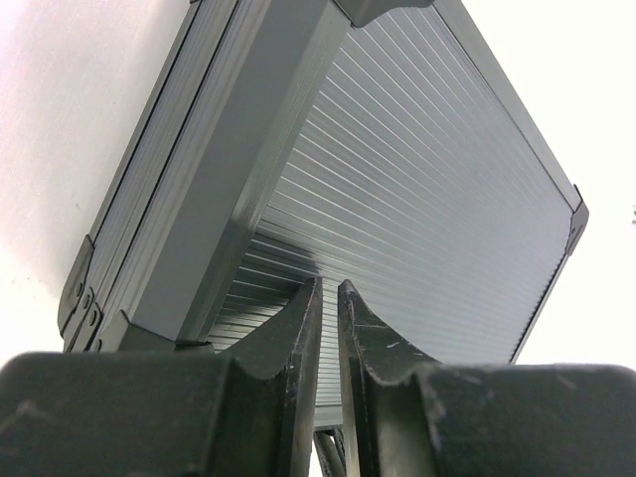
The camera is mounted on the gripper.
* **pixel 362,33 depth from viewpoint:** 13 centimeters
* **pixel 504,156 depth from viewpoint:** 21 centimeters
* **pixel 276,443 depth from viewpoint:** 6 centimeters
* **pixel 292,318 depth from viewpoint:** 10 centimeters
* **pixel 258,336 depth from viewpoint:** 9 centimeters
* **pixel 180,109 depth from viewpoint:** 13 centimeters
